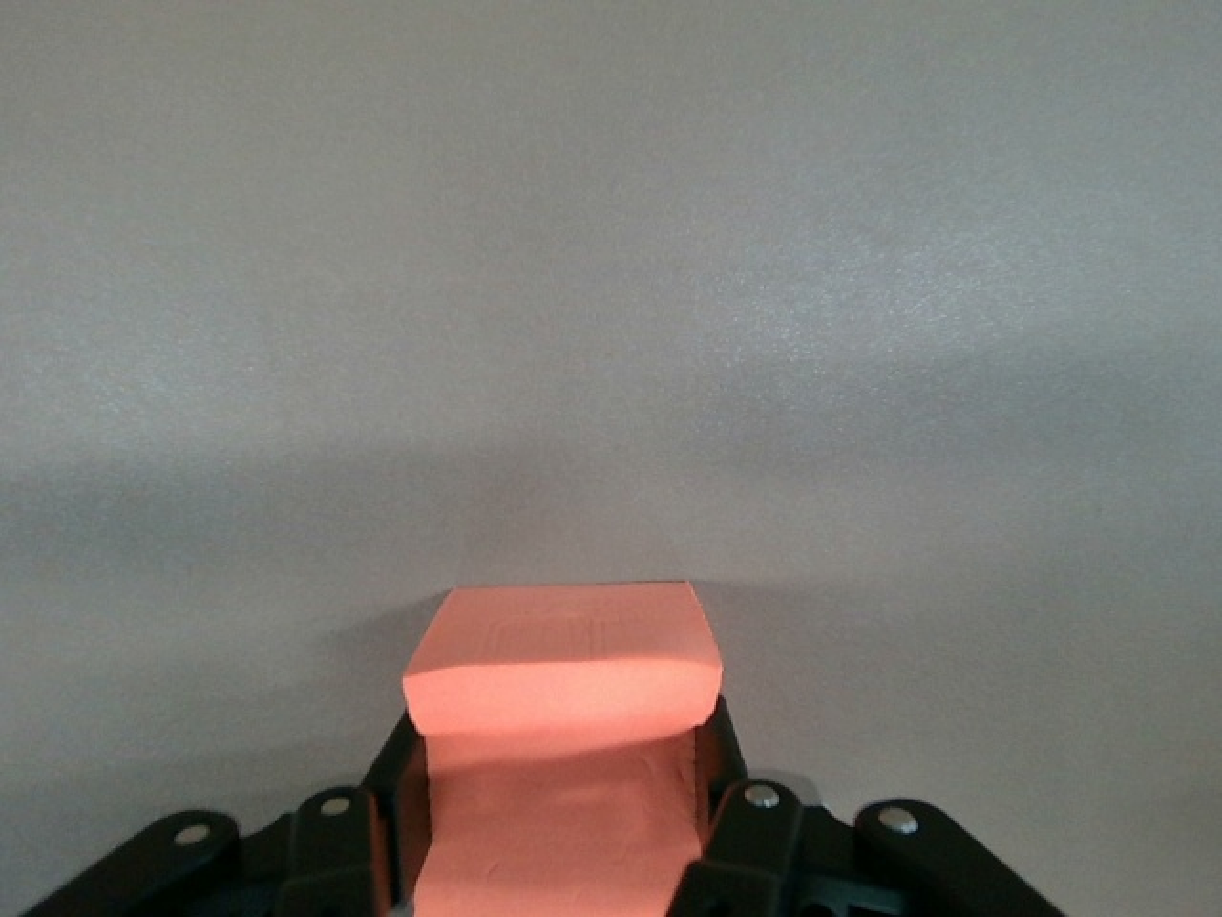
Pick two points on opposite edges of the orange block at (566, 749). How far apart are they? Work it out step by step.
Physical size ≈ 5.0 cm
Edge pixels: (428, 749), (694, 749)
Size in the image = 694 − 428 = 266 px
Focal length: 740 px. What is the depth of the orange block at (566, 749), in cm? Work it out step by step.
Depth = focal length × physical size / size in the image = 740 × 5.0 / 266 = 13.9 cm
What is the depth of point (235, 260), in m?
0.185
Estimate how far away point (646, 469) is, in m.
0.196
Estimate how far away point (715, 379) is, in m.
0.195
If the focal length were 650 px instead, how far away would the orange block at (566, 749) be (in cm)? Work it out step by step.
Depth = focal length × physical size / size in the image = 650 × 5.0 / 266 = 12.2 cm
